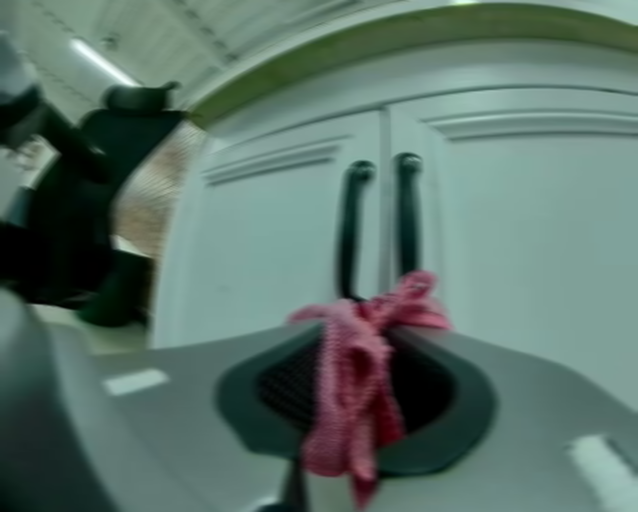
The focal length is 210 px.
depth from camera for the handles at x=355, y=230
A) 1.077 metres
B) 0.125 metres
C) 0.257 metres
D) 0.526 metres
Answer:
B)
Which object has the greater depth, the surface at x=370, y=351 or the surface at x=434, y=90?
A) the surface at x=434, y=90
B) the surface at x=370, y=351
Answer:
A)
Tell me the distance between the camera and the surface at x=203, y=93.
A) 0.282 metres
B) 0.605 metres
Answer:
A)
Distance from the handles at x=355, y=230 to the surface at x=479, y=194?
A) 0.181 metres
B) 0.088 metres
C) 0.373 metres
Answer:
B)
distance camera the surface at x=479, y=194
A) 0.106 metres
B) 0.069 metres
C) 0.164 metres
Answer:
A)
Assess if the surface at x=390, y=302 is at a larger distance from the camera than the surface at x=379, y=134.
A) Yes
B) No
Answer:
B)
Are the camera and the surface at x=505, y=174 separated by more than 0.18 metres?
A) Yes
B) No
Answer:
B)
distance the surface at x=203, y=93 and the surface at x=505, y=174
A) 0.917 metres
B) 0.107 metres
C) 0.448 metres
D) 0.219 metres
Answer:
C)
